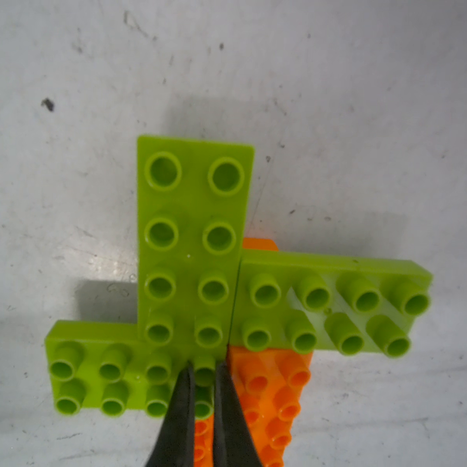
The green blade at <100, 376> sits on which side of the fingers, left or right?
left

